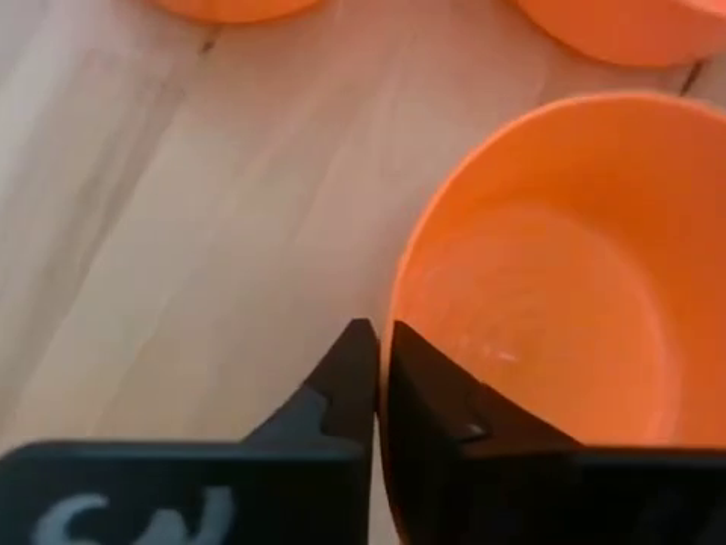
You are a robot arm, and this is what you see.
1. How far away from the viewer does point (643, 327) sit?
around 5.9 in
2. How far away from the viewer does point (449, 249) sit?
around 5.5 in
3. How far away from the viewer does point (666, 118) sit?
around 4.7 in
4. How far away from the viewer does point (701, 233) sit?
around 5.5 in
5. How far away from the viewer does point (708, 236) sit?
around 5.5 in
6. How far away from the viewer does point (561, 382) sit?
around 5.7 in
